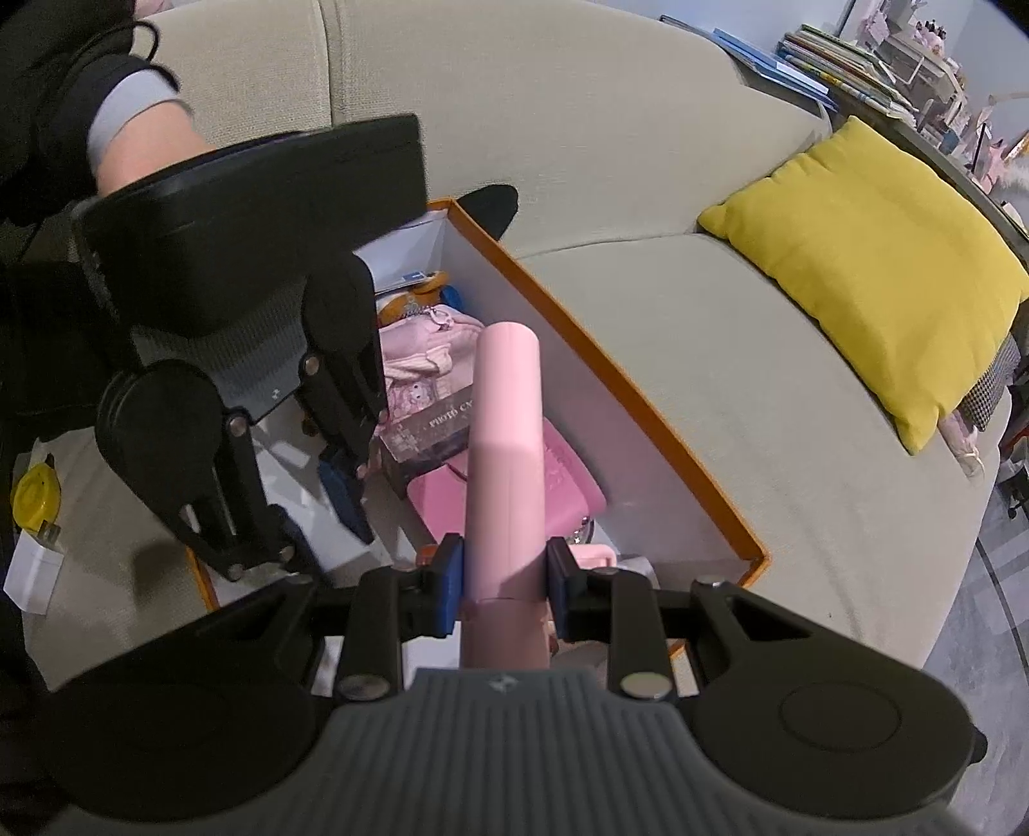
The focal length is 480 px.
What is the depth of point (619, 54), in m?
0.371
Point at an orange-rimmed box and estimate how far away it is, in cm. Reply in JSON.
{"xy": [644, 425], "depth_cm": 20.6}
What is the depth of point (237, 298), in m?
0.064
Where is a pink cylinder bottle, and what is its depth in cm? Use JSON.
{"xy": [505, 451], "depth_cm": 13.7}
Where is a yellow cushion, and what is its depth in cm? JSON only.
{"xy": [894, 271], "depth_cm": 41.9}
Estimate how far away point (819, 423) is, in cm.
39.2
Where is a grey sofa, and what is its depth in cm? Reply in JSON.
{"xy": [740, 386], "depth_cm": 39.6}
